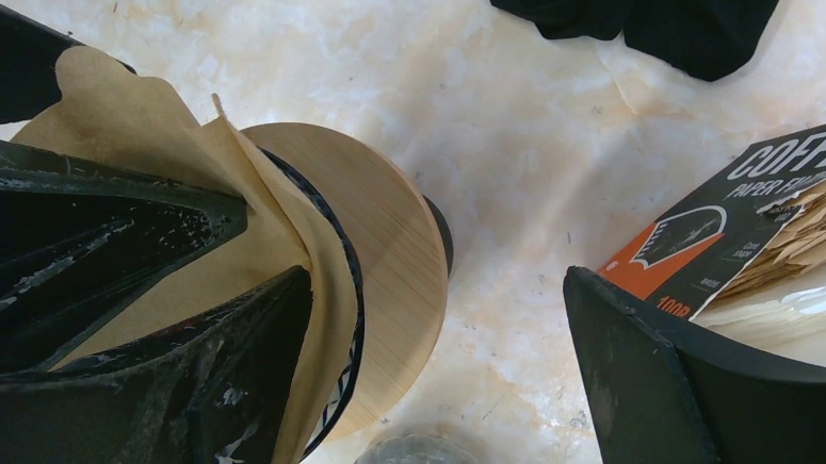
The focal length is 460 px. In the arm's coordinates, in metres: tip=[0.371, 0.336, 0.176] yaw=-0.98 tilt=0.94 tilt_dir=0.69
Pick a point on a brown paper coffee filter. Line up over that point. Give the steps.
Brown paper coffee filter: pixel (120, 122)
Where the gripper would land: (445, 272)
Gap right in the picture ≈ -0.083 m
Gap up in the picture ≈ 0.042 m
Picture right, in the arm's axes = (cos(yaw), sin(yaw)) = (cos(-0.98), sin(-0.98)) = (0.557, -0.830)
Picture up, in the arm's axes = (-sin(yaw), cos(yaw)) = (0.830, 0.557)
Move = gap right × picture right + gap up × picture up = -0.083 × (0.557, -0.830) + 0.042 × (0.830, 0.557) = (-0.011, 0.092) m
New position = tip + move = (0.371, 0.336) + (-0.011, 0.092) = (0.360, 0.428) m
Distance to move = √((-0.011)² + 0.092²) = 0.093 m
Already lined up (within 0.02 m)? 0.093 ≥ 0.02, so no
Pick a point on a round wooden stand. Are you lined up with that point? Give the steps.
Round wooden stand: pixel (374, 200)
Where the gripper would land: (445, 272)
Gap right in the picture ≈ -0.026 m
Gap up in the picture ≈ 0.024 m
Picture right, in the arm's axes = (cos(yaw), sin(yaw)) = (cos(-0.98), sin(-0.98)) = (0.557, -0.830)
Picture up, in the arm's axes = (-sin(yaw), cos(yaw)) = (0.830, 0.557)
Move = gap right × picture right + gap up × picture up = -0.026 × (0.557, -0.830) + 0.024 × (0.830, 0.557) = (0.005, 0.035) m
New position = tip + move = (0.371, 0.336) + (0.005, 0.035) = (0.376, 0.371) m
Distance to move = √(0.005² + 0.035²) = 0.035 m
Lined up (within 0.02 m)? 0.035 ≥ 0.02, so no
